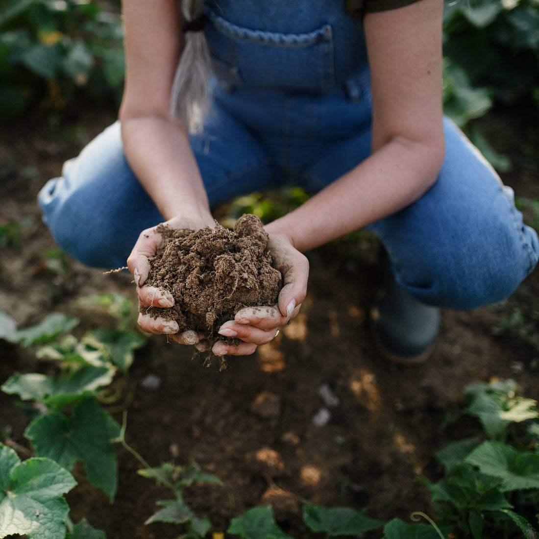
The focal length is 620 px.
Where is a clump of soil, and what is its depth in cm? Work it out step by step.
Pixel: (214, 274)
Opposite edges: (140, 307), (270, 255)
Span in the image = sqrt((270 - 140)**2 + (307 - 255)**2) = 140 px
Real span ~ 15.5 cm
Depth = focal length * real span / span in the image = 620 * 15.5 / 140 = 68.6 cm
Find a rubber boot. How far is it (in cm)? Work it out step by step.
Pixel: (404, 325)
Opposite edges: (384, 271), (420, 362)
Span in the image = sqrt((420 - 384)**2 + (362 - 271)**2) = 98 px
Real span ~ 15.5 cm
Depth = focal length * real span / span in the image = 620 * 15.5 / 98 = 98.1 cm
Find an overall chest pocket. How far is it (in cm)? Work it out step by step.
Pixel: (270, 58)
Opposite edges: (209, 47), (333, 66)
Span in the image = sqrt((333 - 209)**2 + (66 - 47)**2) = 125 px
Real span ~ 16.6 cm
Depth = focal length * real span / span in the image = 620 * 16.6 / 125 = 82.3 cm
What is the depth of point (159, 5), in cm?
77.8
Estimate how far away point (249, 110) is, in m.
0.929
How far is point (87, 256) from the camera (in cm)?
90.5
